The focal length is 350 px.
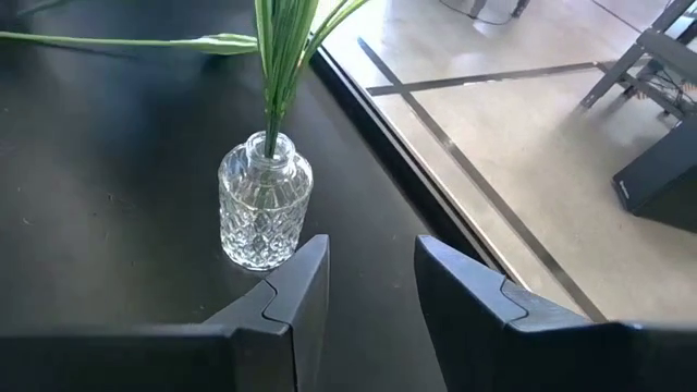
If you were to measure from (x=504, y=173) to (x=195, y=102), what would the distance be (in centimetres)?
168.2

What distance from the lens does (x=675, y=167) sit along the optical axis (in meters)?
1.61

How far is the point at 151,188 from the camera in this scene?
0.30 metres

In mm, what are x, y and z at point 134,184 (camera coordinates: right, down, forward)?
(-180, -8, 298)

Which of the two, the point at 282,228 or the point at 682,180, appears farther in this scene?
the point at 682,180

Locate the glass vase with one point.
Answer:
(264,212)

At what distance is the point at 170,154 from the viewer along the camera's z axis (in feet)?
1.07

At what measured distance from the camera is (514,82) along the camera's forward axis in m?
2.35

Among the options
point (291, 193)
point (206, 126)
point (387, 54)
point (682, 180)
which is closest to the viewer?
point (291, 193)

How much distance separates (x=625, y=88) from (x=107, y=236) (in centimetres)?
333.9

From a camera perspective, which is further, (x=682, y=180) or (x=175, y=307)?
(x=682, y=180)

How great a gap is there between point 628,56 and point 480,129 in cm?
113.1

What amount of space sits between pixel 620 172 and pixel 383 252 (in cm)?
215.7

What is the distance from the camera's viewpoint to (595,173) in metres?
1.94

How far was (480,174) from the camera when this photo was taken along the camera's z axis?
5.600 feet

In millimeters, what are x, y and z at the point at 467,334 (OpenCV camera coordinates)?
(25, 29, 71)

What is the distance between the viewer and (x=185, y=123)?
353mm

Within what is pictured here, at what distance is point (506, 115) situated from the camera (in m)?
2.07
